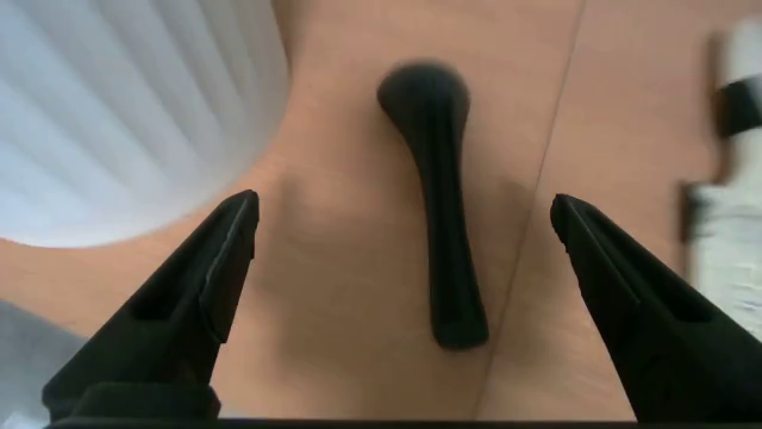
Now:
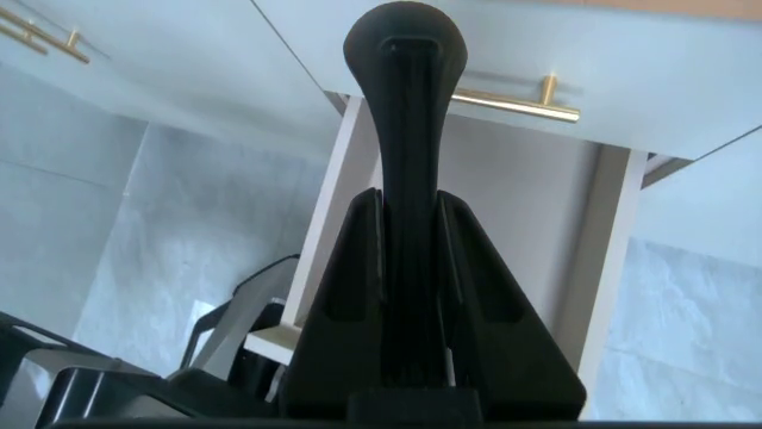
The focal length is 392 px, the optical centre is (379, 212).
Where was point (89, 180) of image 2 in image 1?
out of view
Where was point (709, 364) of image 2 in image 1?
out of view
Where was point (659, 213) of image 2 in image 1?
out of view
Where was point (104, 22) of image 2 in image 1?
out of view
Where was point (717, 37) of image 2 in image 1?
out of view
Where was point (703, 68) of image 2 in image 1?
out of view
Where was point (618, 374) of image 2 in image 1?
out of view
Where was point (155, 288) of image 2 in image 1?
out of view
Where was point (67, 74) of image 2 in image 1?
out of view
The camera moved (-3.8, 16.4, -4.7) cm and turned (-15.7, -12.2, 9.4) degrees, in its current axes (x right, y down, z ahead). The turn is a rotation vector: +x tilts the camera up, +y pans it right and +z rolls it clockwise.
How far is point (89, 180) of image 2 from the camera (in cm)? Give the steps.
Match in image 1: out of view, so can't triangulate
Depth by eye ≈ 109.1 cm
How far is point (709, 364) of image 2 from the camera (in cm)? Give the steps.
Match in image 1: out of view, so can't triangulate
Depth by eye ≈ 81.6 cm
